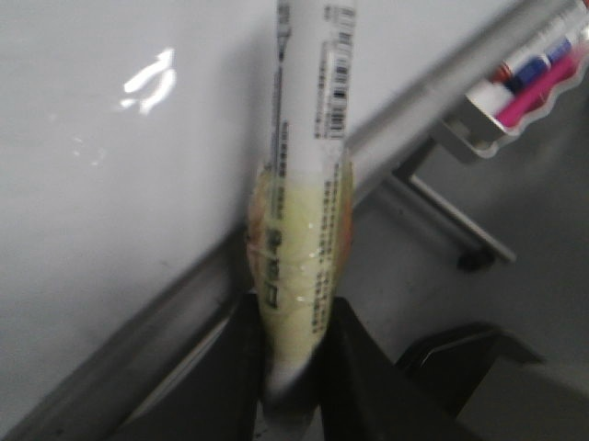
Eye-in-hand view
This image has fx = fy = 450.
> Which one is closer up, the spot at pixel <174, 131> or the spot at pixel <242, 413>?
the spot at pixel <242, 413>
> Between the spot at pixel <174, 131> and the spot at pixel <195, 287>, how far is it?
1.9 in
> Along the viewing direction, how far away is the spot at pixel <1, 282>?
4.7 in
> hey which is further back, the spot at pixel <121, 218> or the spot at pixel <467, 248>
the spot at pixel <467, 248>
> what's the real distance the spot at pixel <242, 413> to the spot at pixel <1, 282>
3.4 in
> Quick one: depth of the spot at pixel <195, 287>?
5.6 in
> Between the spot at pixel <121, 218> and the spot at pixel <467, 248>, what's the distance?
40.2 in
